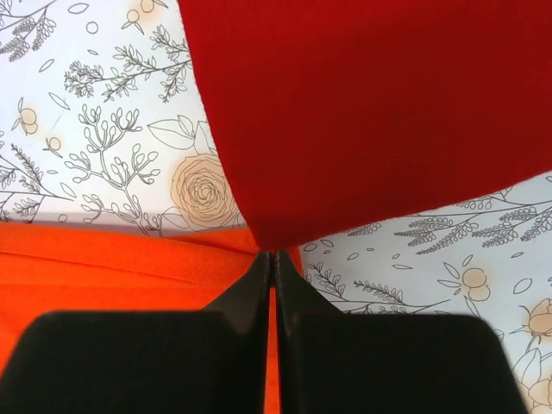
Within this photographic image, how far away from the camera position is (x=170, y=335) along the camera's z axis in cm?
3.3

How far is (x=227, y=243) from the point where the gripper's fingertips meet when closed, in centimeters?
2.8

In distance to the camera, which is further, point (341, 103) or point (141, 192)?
point (141, 192)

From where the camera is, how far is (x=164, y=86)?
166 millimetres

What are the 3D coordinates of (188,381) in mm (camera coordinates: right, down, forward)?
(-8, 15, 30)

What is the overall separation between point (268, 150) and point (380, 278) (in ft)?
0.38

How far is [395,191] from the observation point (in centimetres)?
7.3

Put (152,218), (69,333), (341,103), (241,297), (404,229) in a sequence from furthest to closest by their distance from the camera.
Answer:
(152,218)
(404,229)
(241,297)
(341,103)
(69,333)

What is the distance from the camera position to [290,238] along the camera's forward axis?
83 millimetres

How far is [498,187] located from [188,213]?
0.14 meters

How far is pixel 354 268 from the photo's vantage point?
0.551ft

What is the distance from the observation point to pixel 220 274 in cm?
16.1

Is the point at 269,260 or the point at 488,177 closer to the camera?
the point at 488,177

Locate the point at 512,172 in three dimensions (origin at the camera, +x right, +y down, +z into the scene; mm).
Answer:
(48, -8, 69)

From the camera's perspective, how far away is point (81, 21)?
16.7 cm

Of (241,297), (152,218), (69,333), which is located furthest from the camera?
(152,218)

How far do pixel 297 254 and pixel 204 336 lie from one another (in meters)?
0.14

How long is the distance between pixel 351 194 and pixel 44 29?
0.619ft

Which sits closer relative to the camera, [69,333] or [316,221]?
[69,333]

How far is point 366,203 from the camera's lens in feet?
0.24

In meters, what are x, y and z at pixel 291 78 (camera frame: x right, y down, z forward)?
(0.003, -0.027, 0.068)

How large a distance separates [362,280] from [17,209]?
19.9cm

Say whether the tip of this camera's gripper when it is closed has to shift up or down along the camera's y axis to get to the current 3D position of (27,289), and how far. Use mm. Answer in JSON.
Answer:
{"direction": "down", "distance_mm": 23}

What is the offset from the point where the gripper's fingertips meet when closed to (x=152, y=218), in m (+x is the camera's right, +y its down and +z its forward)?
(-0.065, -0.015, 0.032)

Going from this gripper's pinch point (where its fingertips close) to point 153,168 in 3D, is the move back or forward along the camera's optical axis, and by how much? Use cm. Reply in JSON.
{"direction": "forward", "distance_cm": 2.7}

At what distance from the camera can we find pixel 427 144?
0.07 meters
